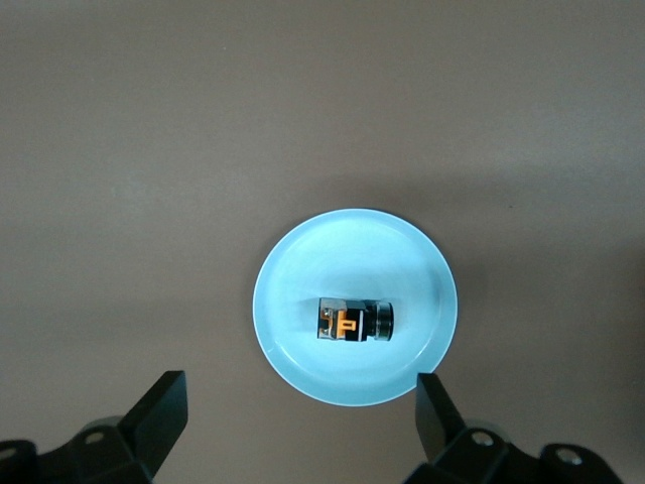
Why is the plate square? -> The plate isn't square; it's round.
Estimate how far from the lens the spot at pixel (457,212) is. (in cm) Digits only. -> 36.0
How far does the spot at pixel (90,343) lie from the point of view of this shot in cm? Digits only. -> 38.3
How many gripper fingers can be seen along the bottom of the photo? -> Two
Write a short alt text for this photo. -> A small black component with an orange part rests on a light blue plate, with dark gripper fingers below.
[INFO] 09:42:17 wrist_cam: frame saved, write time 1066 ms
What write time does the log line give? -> 1066 ms
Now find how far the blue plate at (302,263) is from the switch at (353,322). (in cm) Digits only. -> 7.2
